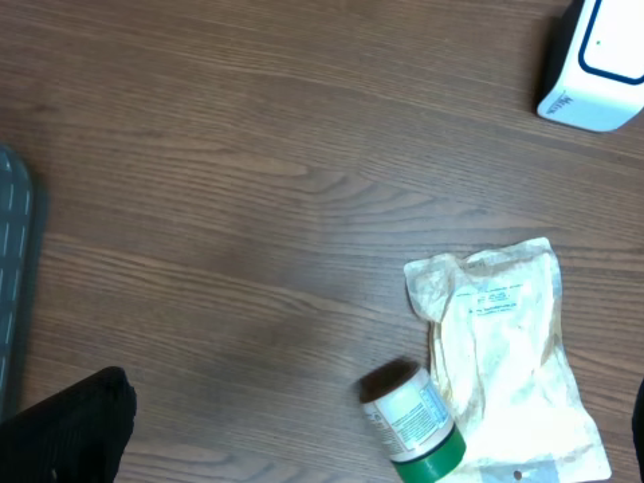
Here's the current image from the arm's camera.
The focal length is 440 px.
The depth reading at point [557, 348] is 0.404 metres.
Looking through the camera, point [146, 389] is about 0.423 metres away.
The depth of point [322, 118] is 0.446 metres.
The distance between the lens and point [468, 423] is 0.399 metres.
